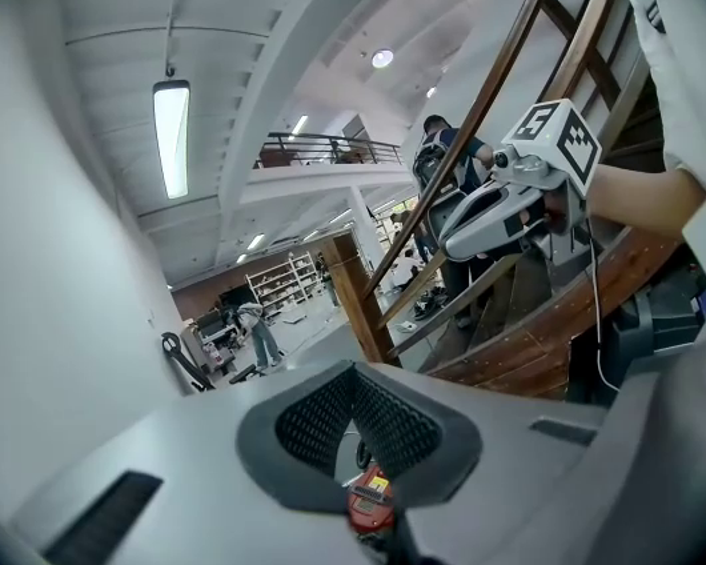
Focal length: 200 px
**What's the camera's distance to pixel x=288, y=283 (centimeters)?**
About 564.7 cm.

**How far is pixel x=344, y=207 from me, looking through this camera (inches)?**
About 200.6 in.

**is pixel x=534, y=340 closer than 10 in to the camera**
No.

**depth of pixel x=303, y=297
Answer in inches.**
About 227.4 in.

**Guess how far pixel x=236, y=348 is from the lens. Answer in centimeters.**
About 511.9 cm.

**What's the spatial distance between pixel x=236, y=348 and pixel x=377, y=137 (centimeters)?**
About 733.1 cm.

